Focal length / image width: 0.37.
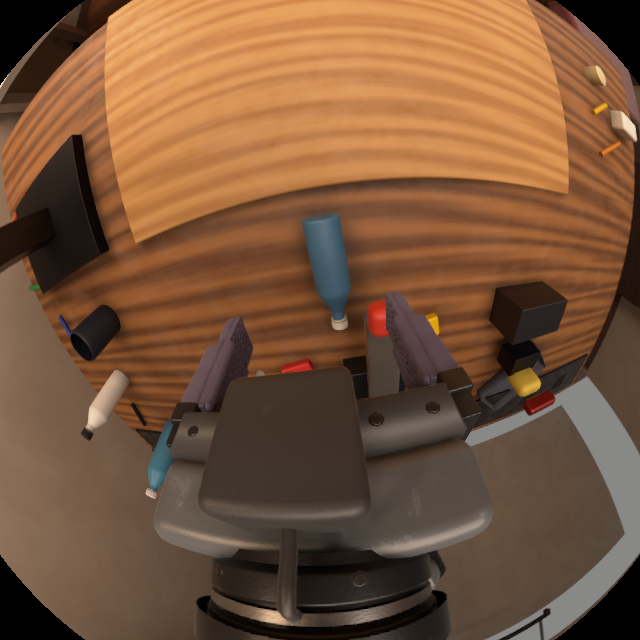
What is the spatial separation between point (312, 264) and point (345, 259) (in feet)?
0.152

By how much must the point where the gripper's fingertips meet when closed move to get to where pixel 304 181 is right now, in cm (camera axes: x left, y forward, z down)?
(1.7, 12.5, -18.7)

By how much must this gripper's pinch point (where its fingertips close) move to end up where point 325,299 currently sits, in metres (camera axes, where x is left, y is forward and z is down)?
(-0.011, 0.189, -0.031)

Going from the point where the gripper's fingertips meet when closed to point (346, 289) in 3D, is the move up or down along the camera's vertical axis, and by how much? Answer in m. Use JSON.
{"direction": "up", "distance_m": 0.045}

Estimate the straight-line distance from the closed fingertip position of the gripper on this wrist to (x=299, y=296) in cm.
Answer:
24.1

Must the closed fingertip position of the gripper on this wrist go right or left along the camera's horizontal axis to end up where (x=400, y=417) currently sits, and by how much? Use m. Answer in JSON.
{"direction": "right", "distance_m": 0.027}

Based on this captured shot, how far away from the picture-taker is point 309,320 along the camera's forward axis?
1.376 feet

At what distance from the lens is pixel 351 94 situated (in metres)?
0.214

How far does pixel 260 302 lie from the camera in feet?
1.305

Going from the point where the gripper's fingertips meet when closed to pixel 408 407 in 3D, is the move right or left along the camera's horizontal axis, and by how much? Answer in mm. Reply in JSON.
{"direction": "right", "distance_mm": 30}

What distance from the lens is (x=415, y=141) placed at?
0.248 meters

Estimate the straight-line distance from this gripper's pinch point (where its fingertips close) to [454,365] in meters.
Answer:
0.094

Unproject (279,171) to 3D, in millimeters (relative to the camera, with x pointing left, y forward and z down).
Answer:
(54, 274, -198)

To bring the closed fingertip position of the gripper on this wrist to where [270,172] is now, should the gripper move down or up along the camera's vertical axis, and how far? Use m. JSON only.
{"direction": "up", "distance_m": 0.199}

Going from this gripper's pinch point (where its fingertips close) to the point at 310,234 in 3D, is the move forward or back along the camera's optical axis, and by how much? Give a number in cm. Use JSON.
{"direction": "forward", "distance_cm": 13.6}

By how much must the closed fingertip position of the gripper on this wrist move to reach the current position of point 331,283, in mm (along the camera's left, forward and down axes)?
(-19, 169, -52)

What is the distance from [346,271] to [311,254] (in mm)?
55

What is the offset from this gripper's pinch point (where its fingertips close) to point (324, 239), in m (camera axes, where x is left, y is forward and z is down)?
(-0.009, 0.135, -0.104)

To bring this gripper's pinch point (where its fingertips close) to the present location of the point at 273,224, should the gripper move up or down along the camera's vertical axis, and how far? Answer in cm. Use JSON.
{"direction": "up", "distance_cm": 14.2}

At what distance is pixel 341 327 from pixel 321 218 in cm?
17.5
